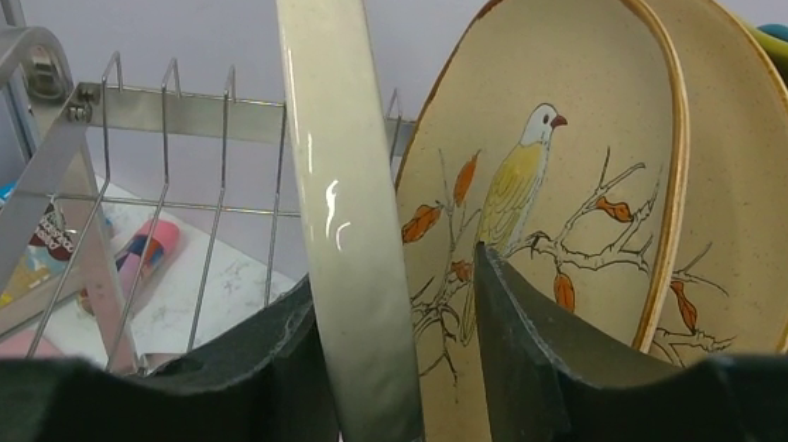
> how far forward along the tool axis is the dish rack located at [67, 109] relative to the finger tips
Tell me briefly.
Something like 5.1 inches.
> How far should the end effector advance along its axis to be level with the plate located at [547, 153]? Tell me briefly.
That'd be 2.0 inches.
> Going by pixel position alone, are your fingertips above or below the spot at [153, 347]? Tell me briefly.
In the shot, the fingertips are above the spot at [153, 347].
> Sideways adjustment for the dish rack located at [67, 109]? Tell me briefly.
Close to 7.0 inches left.
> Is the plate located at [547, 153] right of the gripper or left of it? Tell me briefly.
Confirmed: right.
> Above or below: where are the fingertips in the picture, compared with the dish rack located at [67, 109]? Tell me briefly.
In the picture, the fingertips are below the dish rack located at [67, 109].
